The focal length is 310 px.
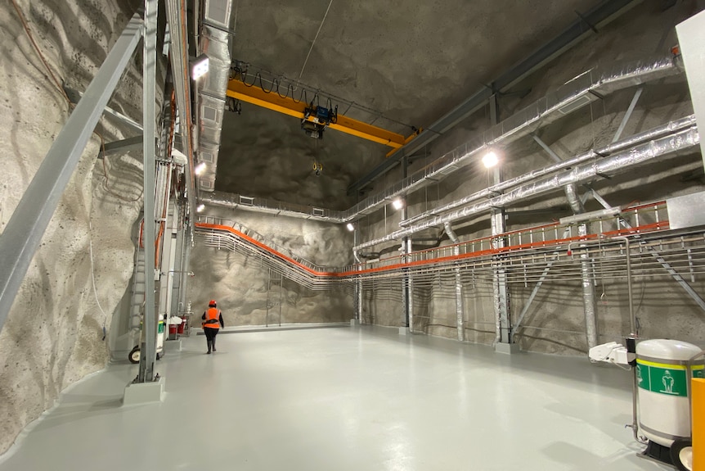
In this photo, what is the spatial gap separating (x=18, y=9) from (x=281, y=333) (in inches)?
396

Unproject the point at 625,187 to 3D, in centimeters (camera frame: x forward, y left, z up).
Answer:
(623, -549, 95)

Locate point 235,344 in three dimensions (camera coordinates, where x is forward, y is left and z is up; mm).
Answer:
(8648, 3252, -3035)

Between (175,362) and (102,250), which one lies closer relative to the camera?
(102,250)

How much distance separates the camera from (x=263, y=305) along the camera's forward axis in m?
13.4

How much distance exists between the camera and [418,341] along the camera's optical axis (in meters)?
9.24

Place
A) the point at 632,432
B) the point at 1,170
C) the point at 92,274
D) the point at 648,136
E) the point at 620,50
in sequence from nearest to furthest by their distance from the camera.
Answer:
the point at 1,170 → the point at 632,432 → the point at 92,274 → the point at 648,136 → the point at 620,50

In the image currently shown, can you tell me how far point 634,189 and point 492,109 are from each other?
4365mm

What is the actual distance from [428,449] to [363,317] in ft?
39.9

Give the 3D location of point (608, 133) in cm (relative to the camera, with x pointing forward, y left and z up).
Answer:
(667, -550, 220)

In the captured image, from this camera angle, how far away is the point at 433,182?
1046cm

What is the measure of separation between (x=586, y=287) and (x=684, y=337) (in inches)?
60.4

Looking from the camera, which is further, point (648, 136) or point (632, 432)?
point (648, 136)

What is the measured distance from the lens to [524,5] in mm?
7094

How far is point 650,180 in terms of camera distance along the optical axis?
19.4ft

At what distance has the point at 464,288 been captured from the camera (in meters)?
9.55

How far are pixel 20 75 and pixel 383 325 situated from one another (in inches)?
508

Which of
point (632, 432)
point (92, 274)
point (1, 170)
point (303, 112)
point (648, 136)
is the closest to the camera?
point (1, 170)

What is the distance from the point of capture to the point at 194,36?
5215 mm

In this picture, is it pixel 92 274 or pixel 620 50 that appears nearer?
pixel 92 274

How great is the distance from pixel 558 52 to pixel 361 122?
620 cm

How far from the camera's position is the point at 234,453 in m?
2.69

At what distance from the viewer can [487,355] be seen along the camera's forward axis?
7246 mm
